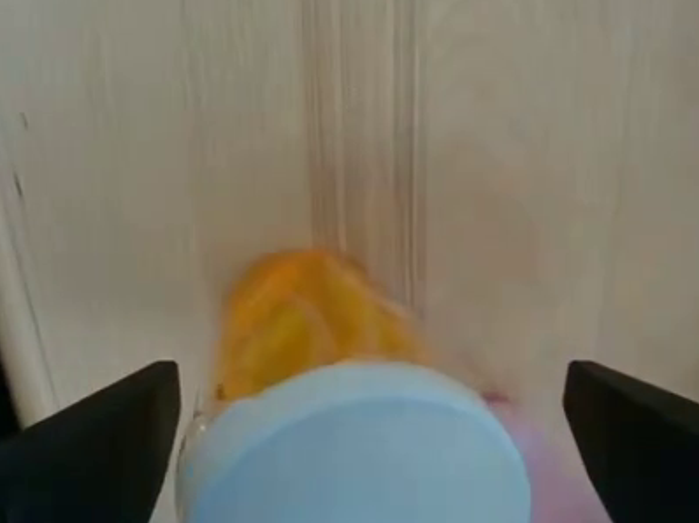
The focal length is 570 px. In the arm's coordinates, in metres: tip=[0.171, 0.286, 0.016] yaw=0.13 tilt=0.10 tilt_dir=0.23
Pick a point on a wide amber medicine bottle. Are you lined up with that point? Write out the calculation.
Wide amber medicine bottle: at (343, 448)
Where the gripper would land: (390, 379)
Gap right in the image: about -0.013 m
Gap up in the image: about 0.015 m, after correcting for the viewing angle (in raw pixels, the point is below the landing spot)
Image right, in the arm's axes = (cos(yaw), sin(yaw)) = (cos(0.13), sin(0.13)) = (0.992, 0.130)
Image up, in the arm's axes = (-sin(yaw), cos(yaw)) = (-0.130, 0.992)
Move = gap right * image right + gap up * image up = -0.013 * (0.992, 0.130) + 0.015 * (-0.130, 0.992) = (-0.015, 0.013) m
Target = tip + move = (0.171, 0.286) + (-0.015, 0.013) = (0.156, 0.299) m
Length of the move = sqrt((-0.015)^2 + 0.013^2) = 0.01985 m
Lined up (within 0.02 m)? 0.01985 < 0.02, so yes
